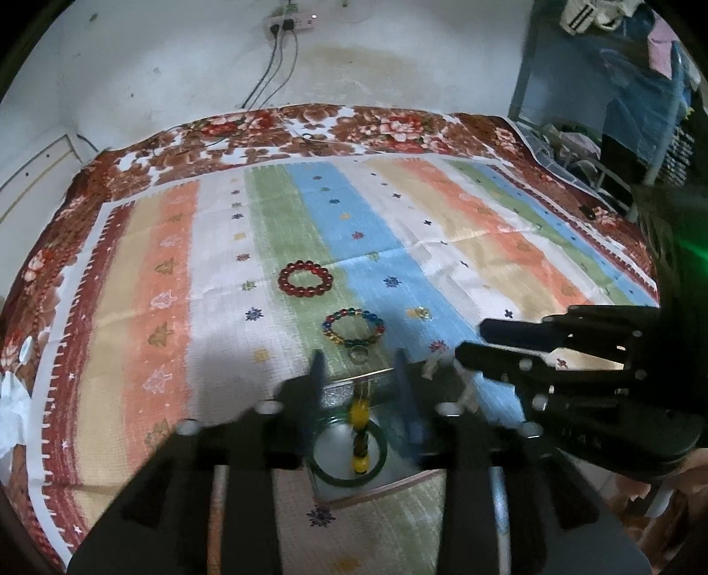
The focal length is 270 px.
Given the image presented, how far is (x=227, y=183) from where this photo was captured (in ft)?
1.793

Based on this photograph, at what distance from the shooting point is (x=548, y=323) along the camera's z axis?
0.440 ft

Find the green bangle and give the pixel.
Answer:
(325, 469)

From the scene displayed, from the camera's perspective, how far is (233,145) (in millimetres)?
700

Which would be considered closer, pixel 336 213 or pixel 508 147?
pixel 336 213

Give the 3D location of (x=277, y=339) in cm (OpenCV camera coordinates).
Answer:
(-9.2, 5.4, 29.6)

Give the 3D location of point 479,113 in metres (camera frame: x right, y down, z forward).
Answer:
(0.624, -0.923, 1.081)

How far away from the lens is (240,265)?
373mm

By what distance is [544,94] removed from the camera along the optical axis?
97.3 cm

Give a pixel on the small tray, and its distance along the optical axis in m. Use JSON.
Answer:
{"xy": [394, 484], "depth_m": 0.144}

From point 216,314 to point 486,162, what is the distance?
3.419ft

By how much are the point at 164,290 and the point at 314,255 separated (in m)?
0.237

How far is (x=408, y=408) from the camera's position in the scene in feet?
0.271

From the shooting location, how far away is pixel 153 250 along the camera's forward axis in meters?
0.376

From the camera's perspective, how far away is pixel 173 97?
64.3 centimetres

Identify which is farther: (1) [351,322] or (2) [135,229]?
(2) [135,229]

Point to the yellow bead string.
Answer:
(359, 425)

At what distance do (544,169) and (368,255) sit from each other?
44.86 inches

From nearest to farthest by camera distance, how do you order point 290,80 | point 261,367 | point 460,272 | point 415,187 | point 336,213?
point 261,367, point 460,272, point 336,213, point 415,187, point 290,80

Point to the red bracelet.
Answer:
(305,279)

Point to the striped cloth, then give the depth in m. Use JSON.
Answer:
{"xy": [487, 248], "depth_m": 0.471}

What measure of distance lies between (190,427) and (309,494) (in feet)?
0.572

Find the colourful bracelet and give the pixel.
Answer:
(354,327)
